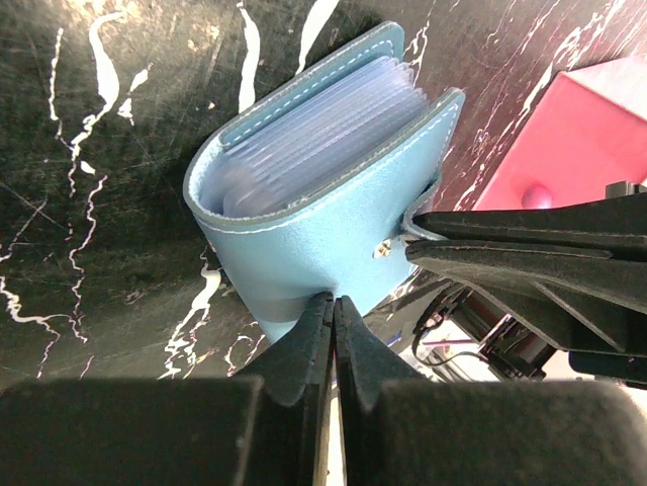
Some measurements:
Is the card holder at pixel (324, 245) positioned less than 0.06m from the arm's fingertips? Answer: Yep
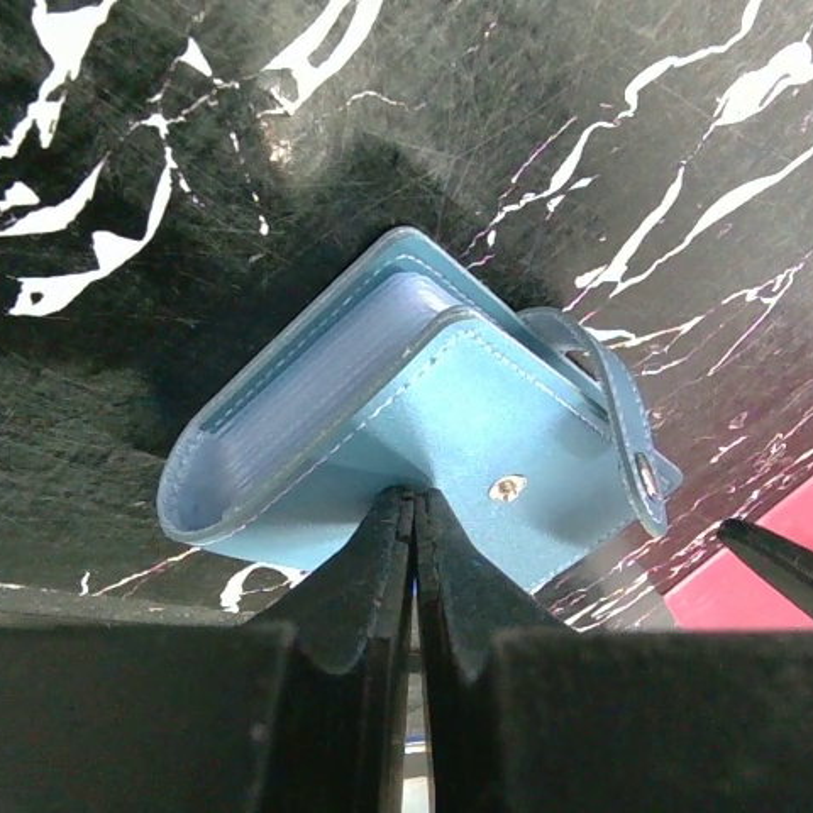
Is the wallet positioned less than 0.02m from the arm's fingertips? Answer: Nope
